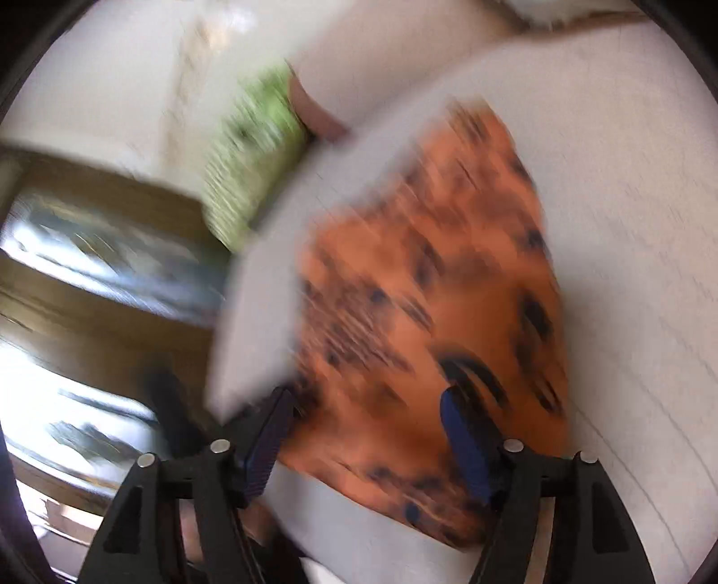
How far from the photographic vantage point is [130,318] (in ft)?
2.79

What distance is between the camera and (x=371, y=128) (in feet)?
1.40

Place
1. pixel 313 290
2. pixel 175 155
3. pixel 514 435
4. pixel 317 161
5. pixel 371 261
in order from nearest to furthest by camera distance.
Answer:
pixel 514 435 → pixel 371 261 → pixel 313 290 → pixel 317 161 → pixel 175 155

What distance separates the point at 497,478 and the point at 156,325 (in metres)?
1.27

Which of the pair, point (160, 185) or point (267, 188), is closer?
point (267, 188)

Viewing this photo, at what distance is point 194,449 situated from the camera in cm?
14.9

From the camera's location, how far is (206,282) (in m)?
1.12

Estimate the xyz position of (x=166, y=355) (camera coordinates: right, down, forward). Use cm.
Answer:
(-83.7, 19.1, 96.3)

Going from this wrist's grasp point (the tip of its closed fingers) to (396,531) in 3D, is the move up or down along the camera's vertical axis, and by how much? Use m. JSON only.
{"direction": "down", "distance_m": 0.121}

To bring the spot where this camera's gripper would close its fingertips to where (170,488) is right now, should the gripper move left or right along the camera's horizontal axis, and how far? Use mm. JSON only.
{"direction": "left", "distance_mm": 58}

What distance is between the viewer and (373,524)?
167 millimetres

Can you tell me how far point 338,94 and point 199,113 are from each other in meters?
0.69

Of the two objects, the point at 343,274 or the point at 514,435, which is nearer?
the point at 514,435

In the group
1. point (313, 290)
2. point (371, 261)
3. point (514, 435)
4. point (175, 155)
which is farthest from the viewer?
point (175, 155)

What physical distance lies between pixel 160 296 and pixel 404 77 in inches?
46.74

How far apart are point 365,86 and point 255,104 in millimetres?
269

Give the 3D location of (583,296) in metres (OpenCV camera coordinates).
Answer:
(0.123, -0.008, 0.117)

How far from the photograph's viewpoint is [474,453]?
0.07m

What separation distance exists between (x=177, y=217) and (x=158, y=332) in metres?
0.53

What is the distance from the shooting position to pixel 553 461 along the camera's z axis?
0.200ft

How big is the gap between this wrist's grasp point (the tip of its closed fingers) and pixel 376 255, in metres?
0.10

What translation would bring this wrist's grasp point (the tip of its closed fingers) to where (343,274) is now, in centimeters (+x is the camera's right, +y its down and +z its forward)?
(-1.5, -6.6, 9.0)

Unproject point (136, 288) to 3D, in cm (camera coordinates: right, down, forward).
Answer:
(-96.3, -9.8, 88.8)

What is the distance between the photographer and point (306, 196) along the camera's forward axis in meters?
0.53

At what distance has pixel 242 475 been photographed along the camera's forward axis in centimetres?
6.4

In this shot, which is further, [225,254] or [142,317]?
[225,254]

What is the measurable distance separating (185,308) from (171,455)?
113.0cm
